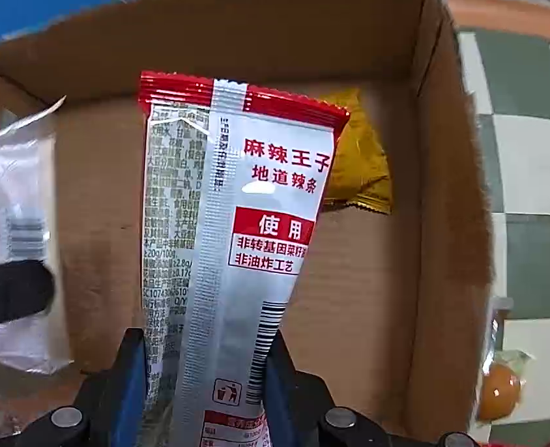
Compare the depth of pixel (535, 189) and pixel (203, 376). Which is farther?
A) pixel (203, 376)
B) pixel (535, 189)
B) pixel (535, 189)
Is pixel (506, 376) nearer to the camera than pixel (113, 248), or the other way round?
A) pixel (506, 376)
B) pixel (113, 248)
A) pixel (506, 376)
Please report the distance between the lens and pixel (335, 253).
A) 16.8 centimetres
B) 58.6 centimetres
C) 25.5 centimetres
D) 38.6 centimetres
C) 25.5 centimetres
How much distance separates the camera from pixel (395, 131)?
A) 69.3 centimetres
B) 42.4 centimetres
C) 15.9 centimetres
D) 26.0 centimetres
D) 26.0 centimetres
